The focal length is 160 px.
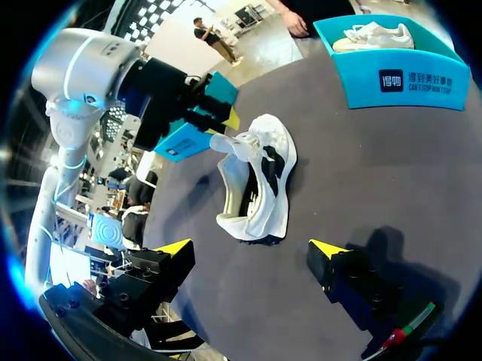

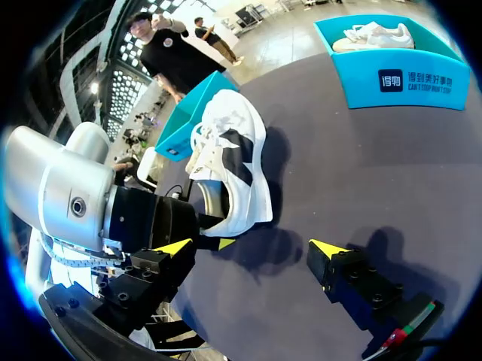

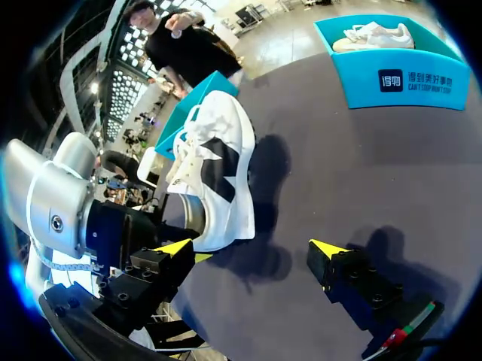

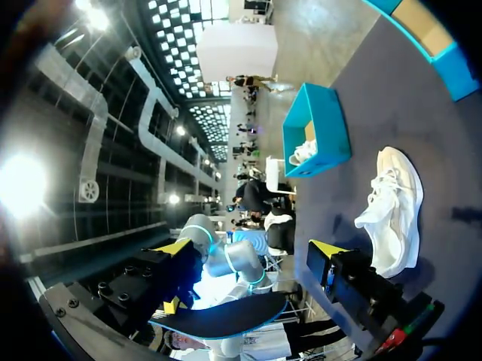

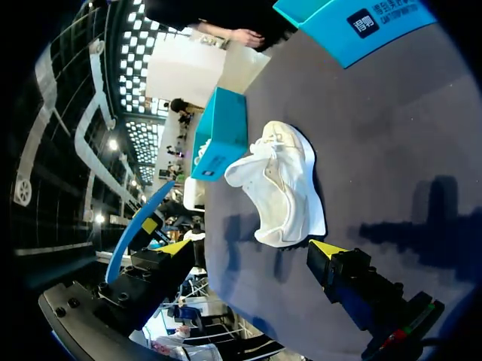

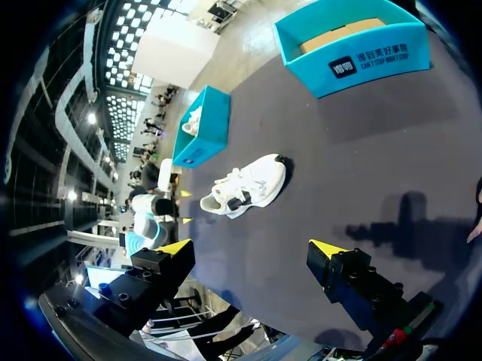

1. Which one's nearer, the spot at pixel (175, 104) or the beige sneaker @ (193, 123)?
Of the two, the spot at pixel (175, 104) and the beige sneaker @ (193, 123), the one nearest the camera is the beige sneaker @ (193, 123).
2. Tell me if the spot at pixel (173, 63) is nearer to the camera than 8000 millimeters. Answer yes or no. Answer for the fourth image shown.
yes
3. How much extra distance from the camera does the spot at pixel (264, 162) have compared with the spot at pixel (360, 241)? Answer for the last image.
The offset in depth of the spot at pixel (264, 162) relative to the spot at pixel (360, 241) is 140 millimeters.
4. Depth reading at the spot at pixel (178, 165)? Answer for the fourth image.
The camera is separated from the spot at pixel (178, 165) by 7127 millimeters.
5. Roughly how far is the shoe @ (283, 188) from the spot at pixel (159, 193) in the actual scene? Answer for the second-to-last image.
As the crow flies, the shoe @ (283, 188) to the spot at pixel (159, 193) is 206 millimeters.
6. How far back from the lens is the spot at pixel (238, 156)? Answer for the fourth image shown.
The camera sees the spot at pixel (238, 156) at a depth of 7303 millimeters.
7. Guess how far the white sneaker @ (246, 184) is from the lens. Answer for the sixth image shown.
The camera is separated from the white sneaker @ (246, 184) by 386 millimeters.
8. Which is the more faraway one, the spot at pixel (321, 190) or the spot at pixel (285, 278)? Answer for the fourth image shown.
Between the spot at pixel (321, 190) and the spot at pixel (285, 278), the one lying at greater depth is the spot at pixel (285, 278).
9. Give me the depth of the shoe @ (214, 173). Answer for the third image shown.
The range from the camera to the shoe @ (214, 173) is 219 millimeters.
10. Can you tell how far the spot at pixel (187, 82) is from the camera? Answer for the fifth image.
The camera is separated from the spot at pixel (187, 82) by 4495 millimeters.
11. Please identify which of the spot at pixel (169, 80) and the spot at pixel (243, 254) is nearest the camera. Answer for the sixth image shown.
Of the spot at pixel (169, 80) and the spot at pixel (243, 254), the lower depth value goes to the spot at pixel (243, 254).
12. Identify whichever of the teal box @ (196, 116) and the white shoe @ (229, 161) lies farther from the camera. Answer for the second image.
Between the teal box @ (196, 116) and the white shoe @ (229, 161), the object deeper in the scene is the teal box.
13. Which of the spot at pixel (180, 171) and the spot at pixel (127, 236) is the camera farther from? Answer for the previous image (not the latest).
Of the spot at pixel (180, 171) and the spot at pixel (127, 236), the one with the larger depth is the spot at pixel (180, 171).
